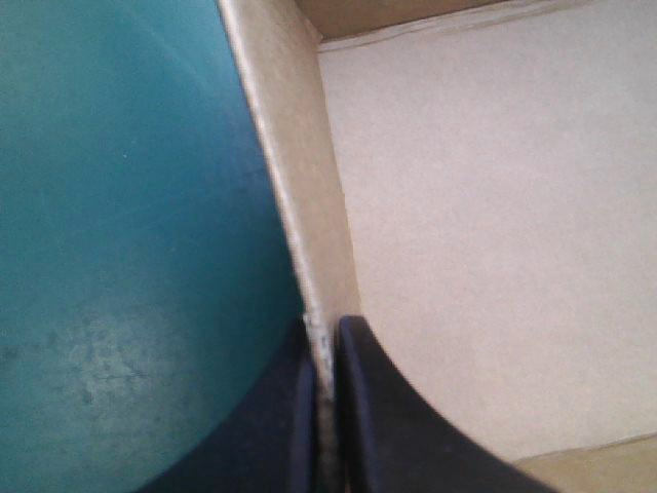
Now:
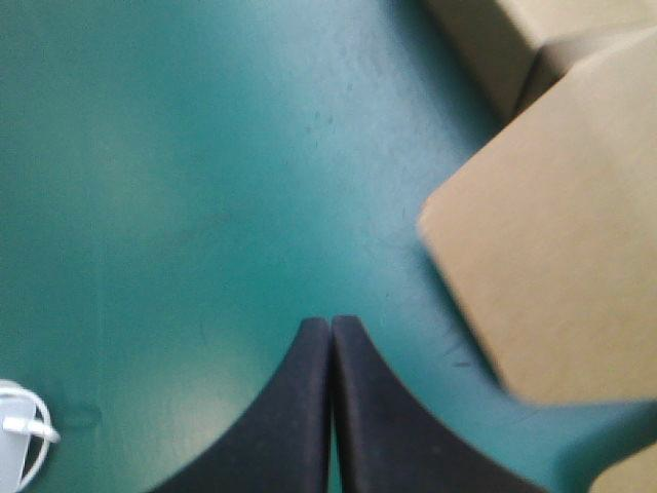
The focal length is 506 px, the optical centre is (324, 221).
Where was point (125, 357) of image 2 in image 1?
out of view
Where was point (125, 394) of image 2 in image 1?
out of view
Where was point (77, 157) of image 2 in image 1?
out of view
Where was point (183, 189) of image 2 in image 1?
out of view
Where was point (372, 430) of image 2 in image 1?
on the gripper
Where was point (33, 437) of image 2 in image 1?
out of view
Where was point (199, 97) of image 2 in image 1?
out of view
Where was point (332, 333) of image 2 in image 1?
on the gripper
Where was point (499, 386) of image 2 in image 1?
out of view
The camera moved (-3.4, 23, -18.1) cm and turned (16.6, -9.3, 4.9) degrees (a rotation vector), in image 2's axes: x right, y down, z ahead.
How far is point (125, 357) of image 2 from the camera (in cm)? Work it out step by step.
In image 1: out of view, so can't triangulate
Depth ≈ 33.0 cm
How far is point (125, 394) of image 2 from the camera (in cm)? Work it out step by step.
In image 1: out of view, so can't triangulate
Depth ≈ 32.4 cm
